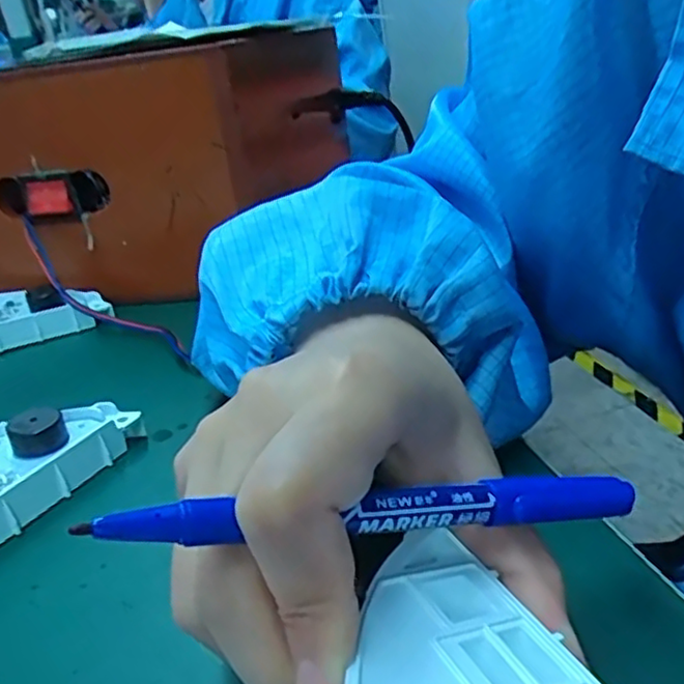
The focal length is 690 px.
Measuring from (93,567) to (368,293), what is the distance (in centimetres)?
12.9

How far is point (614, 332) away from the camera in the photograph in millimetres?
318

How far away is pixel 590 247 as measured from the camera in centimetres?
30.5

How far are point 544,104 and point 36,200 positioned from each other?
12.42 inches

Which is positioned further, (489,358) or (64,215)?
(64,215)

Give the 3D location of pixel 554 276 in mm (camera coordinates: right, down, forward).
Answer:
(99, -31, 322)

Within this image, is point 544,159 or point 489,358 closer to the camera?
point 489,358

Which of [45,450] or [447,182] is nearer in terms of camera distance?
[45,450]

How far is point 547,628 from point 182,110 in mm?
677

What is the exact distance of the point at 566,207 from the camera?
0.300m

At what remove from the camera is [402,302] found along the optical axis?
0.739 feet

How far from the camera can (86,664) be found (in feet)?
0.641

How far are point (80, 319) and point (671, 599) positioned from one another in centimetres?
35.7

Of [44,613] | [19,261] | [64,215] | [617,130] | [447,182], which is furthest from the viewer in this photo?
[19,261]

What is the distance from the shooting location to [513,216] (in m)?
0.327

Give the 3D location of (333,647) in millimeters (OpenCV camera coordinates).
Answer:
(-2, 58, 131)

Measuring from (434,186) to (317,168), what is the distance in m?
0.554

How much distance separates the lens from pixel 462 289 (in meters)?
0.227

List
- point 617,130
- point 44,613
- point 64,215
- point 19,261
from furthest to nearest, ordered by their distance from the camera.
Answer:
point 19,261
point 64,215
point 617,130
point 44,613

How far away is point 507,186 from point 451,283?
0.115m

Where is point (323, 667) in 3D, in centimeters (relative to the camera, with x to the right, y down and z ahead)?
(-0.3, 6.2, 13.2)

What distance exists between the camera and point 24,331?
41.7 cm

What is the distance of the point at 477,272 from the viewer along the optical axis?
229mm
